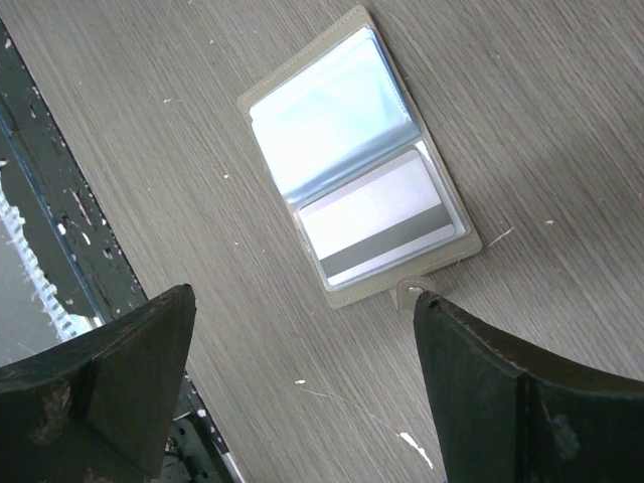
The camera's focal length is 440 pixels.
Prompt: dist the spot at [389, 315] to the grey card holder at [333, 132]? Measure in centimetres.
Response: ~12.0 cm

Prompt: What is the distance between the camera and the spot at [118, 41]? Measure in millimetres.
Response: ~341 mm

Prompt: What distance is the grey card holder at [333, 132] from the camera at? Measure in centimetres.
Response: ~26.5 cm

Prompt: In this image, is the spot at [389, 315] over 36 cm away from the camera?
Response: No

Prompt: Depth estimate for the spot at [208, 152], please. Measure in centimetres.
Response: ~32.0 cm

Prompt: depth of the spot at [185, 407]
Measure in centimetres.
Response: ~36.5 cm

